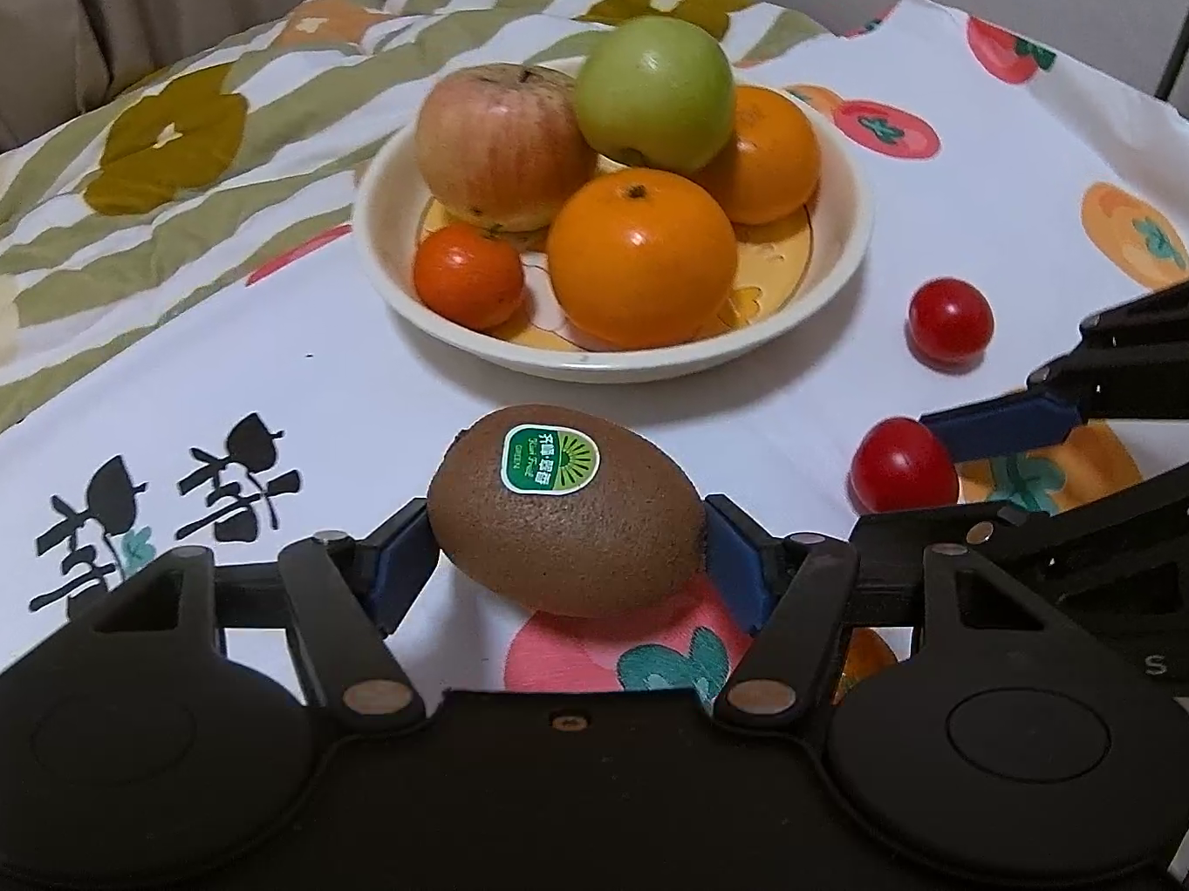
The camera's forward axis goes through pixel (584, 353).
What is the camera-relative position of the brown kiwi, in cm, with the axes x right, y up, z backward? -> (0.0, -3.2, -13.1)
